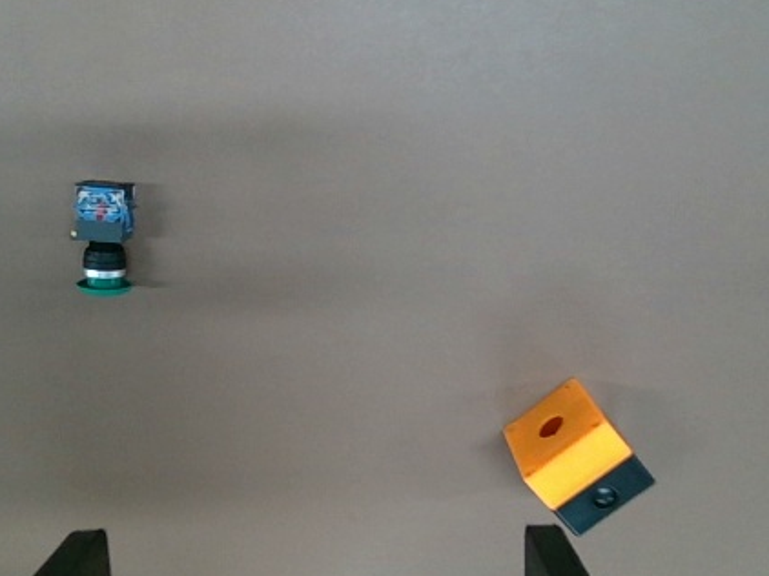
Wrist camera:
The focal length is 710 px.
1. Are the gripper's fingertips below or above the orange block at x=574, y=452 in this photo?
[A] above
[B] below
[B] below
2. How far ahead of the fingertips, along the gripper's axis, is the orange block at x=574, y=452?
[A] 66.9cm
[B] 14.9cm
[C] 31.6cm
[C] 31.6cm
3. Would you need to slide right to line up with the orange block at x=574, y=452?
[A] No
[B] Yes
[B] Yes
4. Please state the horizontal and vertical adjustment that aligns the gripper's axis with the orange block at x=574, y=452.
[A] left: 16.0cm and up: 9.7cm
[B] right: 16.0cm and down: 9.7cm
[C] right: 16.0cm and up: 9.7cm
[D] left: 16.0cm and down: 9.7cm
[B] right: 16.0cm and down: 9.7cm
